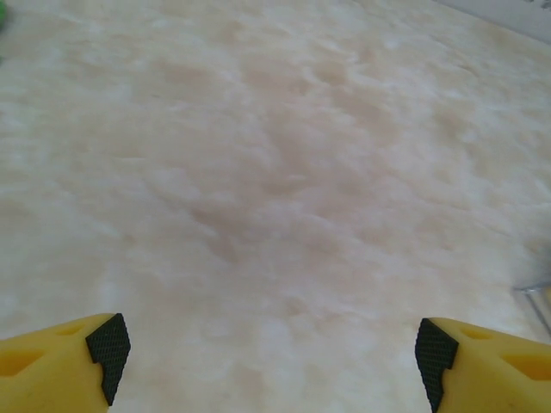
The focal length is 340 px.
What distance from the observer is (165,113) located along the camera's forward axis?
0.29 m

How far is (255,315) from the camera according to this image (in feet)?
0.75

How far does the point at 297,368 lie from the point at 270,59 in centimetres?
28.2

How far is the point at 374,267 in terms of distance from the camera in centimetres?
26.2

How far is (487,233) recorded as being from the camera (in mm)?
297

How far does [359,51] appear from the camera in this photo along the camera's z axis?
37.2cm

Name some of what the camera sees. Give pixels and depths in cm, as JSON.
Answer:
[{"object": "bare table", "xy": [275, 172], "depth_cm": 28.2}]

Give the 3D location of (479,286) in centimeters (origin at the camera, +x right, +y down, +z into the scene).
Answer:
(17.1, 6.3, 27.2)

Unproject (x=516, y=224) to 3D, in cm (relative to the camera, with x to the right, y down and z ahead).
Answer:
(22.7, 1.4, 30.8)

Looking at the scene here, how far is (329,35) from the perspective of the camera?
374 mm

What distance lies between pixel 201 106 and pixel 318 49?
0.499ft

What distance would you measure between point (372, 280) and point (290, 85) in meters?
0.20

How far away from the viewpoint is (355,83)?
348 millimetres

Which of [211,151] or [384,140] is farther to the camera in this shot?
[384,140]

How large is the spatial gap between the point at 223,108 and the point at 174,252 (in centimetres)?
13.8

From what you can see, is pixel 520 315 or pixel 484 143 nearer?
pixel 520 315

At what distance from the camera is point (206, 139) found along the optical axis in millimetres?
283

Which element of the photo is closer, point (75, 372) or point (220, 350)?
point (75, 372)
